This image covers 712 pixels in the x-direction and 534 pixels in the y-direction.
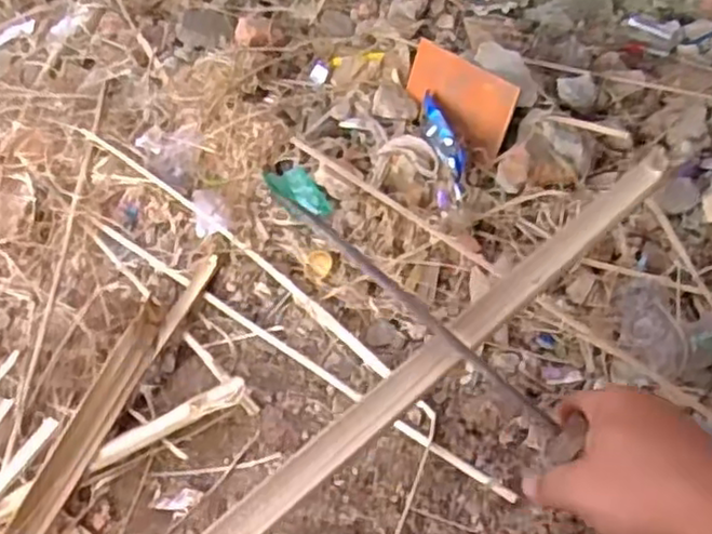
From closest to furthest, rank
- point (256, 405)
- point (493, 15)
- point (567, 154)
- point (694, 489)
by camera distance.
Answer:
point (694, 489)
point (256, 405)
point (567, 154)
point (493, 15)

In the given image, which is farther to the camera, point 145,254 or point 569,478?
point 145,254

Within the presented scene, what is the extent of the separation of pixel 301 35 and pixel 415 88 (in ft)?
0.992

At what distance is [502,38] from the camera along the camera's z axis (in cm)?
131.8

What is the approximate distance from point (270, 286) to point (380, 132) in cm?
28.8

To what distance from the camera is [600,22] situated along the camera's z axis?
135.1 centimetres

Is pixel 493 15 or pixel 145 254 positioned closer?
pixel 145 254

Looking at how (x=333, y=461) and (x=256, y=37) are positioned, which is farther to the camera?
(x=256, y=37)

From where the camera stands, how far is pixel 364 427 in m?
0.419

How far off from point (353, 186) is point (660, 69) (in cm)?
56.7

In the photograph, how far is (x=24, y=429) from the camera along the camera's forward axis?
0.943 metres

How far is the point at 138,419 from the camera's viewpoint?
0.940 metres

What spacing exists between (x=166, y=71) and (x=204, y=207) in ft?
1.115

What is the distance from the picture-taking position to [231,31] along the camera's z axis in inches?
52.54

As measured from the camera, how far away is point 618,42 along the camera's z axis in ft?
4.192

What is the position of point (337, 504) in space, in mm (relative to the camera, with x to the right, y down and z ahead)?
(-20, 263, 834)

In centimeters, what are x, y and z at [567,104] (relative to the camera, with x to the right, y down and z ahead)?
(32.8, -25.2, 114.6)

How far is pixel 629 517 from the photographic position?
14.12 inches

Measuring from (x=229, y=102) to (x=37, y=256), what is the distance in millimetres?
367

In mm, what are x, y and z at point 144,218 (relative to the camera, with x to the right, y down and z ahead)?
(-310, -71, 1121)

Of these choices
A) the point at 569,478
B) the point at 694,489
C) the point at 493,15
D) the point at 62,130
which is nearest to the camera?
the point at 694,489

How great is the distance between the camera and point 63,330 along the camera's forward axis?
41.09 inches

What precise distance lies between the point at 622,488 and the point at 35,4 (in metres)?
1.536
